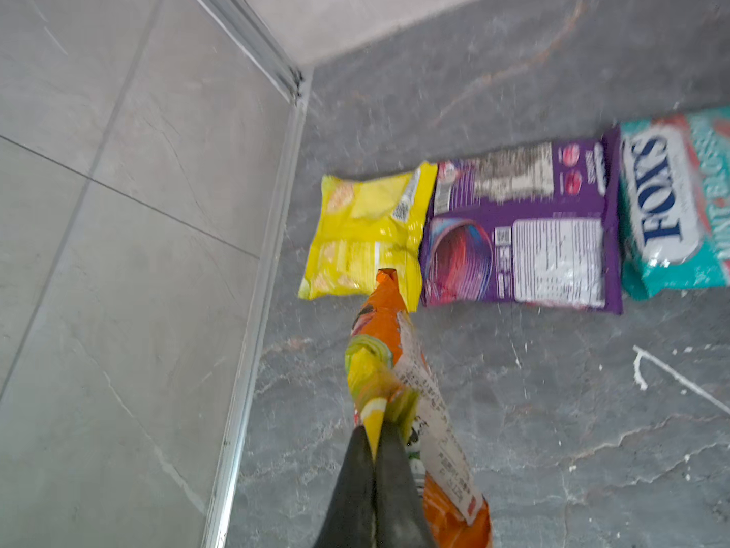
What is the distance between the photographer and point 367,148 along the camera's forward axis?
15.76 inches

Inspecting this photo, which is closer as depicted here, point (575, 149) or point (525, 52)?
point (575, 149)

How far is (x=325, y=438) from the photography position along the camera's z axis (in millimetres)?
327

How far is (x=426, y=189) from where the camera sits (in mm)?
306

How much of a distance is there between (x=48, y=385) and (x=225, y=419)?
19.5 centimetres

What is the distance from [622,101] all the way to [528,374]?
0.741ft

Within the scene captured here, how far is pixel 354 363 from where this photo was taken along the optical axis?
10.8 cm

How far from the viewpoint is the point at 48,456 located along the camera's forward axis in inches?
12.07

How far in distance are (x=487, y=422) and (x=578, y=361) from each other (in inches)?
3.06

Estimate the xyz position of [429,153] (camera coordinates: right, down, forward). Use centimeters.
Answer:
(6.9, -12.1, 35.5)

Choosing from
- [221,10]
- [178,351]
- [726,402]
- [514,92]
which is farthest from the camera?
[221,10]

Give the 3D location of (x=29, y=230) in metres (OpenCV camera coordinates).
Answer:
(-0.279, -0.034, 0.292)

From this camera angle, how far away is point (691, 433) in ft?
0.674

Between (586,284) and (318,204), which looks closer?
(586,284)

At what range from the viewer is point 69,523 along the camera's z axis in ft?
1.048

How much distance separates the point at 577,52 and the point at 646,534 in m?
0.353

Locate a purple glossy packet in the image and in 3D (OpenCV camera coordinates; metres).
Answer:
(522,229), at (0.119, -0.032, 0.251)

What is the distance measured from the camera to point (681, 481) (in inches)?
7.97
